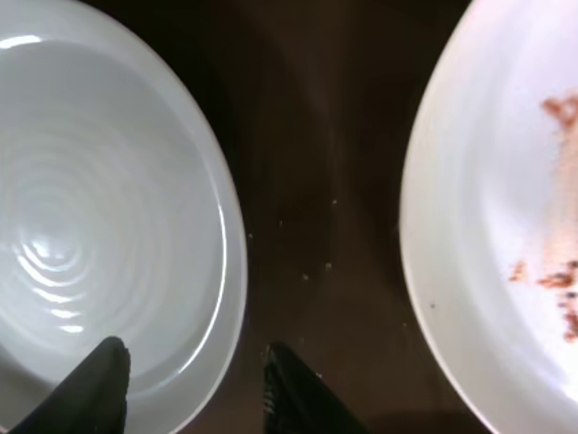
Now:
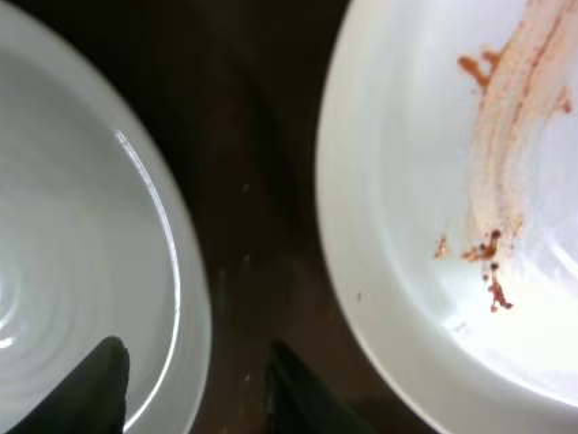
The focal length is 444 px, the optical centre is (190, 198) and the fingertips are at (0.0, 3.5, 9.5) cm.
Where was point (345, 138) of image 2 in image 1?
[430, 165]
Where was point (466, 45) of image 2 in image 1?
[552, 89]
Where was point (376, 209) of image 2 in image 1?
[454, 230]
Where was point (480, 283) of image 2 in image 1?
[555, 309]
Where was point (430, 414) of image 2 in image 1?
[498, 429]
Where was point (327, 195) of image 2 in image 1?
[411, 216]
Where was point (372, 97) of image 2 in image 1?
[457, 130]
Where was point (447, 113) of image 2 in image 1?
[529, 150]
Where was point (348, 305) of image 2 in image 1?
[421, 312]
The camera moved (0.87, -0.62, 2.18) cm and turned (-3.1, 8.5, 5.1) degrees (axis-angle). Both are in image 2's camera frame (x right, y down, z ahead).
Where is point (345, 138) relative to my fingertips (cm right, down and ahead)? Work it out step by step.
Match in image 1: (430, 165)
Lens distortion: small
With the camera's turn undone = (430, 165) rotated by (3.1, -8.5, -5.1) degrees = (347, 126)
Shift in y = 126 - 138 = -12 px
Pixels from centre = 126 - 198 = -72 px
Depth = (focal length · move down - pixels from centre · move ahead) / shift = (444 · (-0.62) - (-72) · 2.18) / (-12) = (-275.28 - (-156.96)) / (-12) = -118.32 / (-12) = 9.9 cm
Right of the camera = (x - centre x) · depth / focal length = (345 - 190) · 9.9 / 444 = 3.5 cm
Down from the camera = (y - centre y) · depth / focal length = (138 - 198) · 9.9 / 444 = -1.3 cm
From the fingertips = (right, down, depth) - fingertips = (3.5, -1.3, 9.9) - (0.0, 3.5, 9.5) = (3.5, -4.8, 0.4) cm
Would the fingertips close on that exact spot? no
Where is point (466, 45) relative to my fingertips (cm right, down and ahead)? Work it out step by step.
Match in image 1: (552, 89)
Lens distortion: small
With the camera's turn undone = (552, 89) rotated by (3.1, -8.5, -5.1) degrees = (447, 49)
Shift in x = 447 - 466 = -19 px
Pixels from centre = 447 - 190 = 257 px
Depth = (focal length · move right - pixels from centre · move ahead) / shift = (444 · 0.87 - 257 · 2.18) / (-19) = (386.28 - 560.26) / (-19) = -173.98 / (-19) = 9.2 cm
Right of the camera = (x - centre x) · depth / focal length = (466 - 190) · 9.2 / 444 = 5.7 cm
Down from the camera = (y - centre y) · depth / focal length = (45 - 198) · 9.2 / 444 = -3.2 cm
From the fingertips = (right, down, depth) - fingertips = (5.7, -3.2, 9.2) - (0.0, 3.5, 9.5) = (5.7, -6.7, -0.3) cm
Would the fingertips close on that exact spot? no
